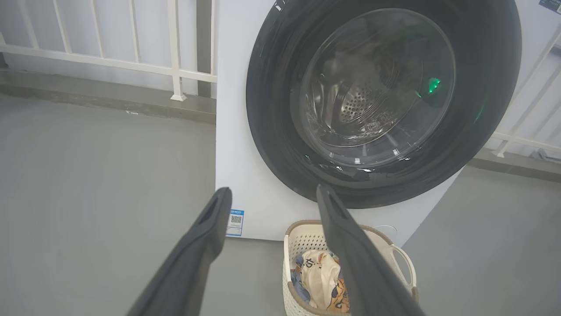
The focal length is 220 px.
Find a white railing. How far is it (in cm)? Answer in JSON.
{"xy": [132, 66], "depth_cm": 105.2}
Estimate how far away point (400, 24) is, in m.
0.347
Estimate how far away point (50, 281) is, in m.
0.434
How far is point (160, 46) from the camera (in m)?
1.031
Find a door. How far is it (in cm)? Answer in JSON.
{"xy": [271, 110], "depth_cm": 38.2}
